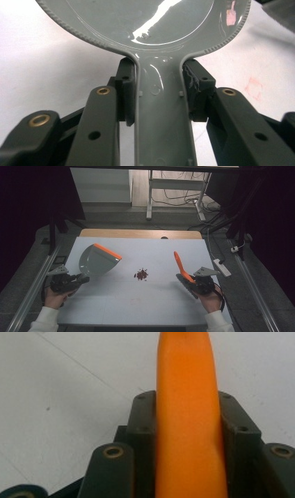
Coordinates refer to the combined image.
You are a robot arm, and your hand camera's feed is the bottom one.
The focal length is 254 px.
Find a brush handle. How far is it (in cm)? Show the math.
Pixel: (190, 374)
Endpoints: (156, 397), (218, 397)
Span in the image = 218 - 156 = 62 px
Physical span ≈ 2.3 cm
Distance = focal length * physical span / span in the image = 254 * 2.3 / 62 = 9.4 cm
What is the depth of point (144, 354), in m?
0.238
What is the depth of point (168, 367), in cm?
10.1
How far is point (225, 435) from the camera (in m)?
0.083
